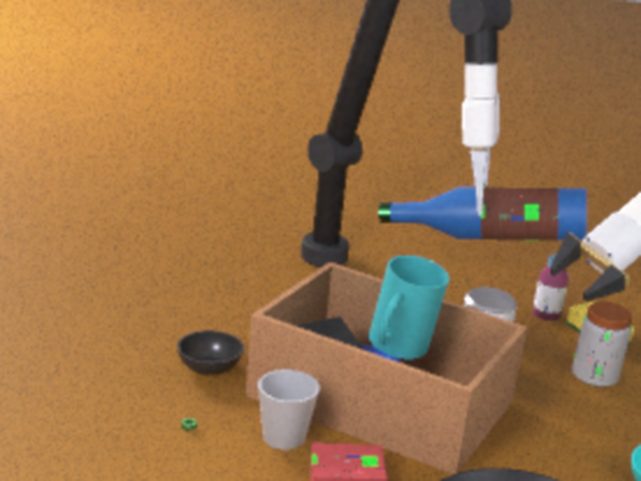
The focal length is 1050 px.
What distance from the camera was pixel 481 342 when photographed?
4.614 ft

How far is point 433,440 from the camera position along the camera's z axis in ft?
4.135

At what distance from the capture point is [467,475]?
119.1 cm

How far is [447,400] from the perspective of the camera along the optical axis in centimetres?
123.2

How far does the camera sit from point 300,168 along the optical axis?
7.133 ft
